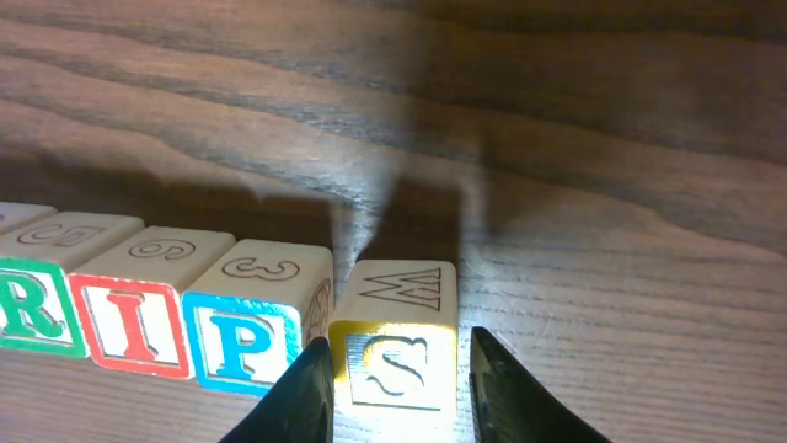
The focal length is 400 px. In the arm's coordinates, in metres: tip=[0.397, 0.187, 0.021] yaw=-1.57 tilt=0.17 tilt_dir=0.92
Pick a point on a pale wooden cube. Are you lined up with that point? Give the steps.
Pale wooden cube: pixel (129, 283)
Going straight down, the gripper lands at: (388, 366)
Error right in the image ~ -0.063 m
Error up in the image ~ 0.018 m
Image right, in the arm's axes = (cos(yaw), sin(yaw)) = (cos(-1.57), sin(-1.57)) = (0.001, -1.000)
Image up, in the arm's axes = (-sin(yaw), cos(yaw)) = (1.000, 0.001)
Move = error right * image right + error up * image up = -0.063 * (0.001, -1.000) + 0.018 * (1.000, 0.001) = (0.018, 0.063) m
Target = tip + move = (0.397, 0.187) + (0.018, 0.063) = (0.415, 0.250) m
Distance to move = sqrt(0.018**2 + 0.063**2) = 0.066 m
Lined up (within 0.02 m)? 0.066 >= 0.02, so no
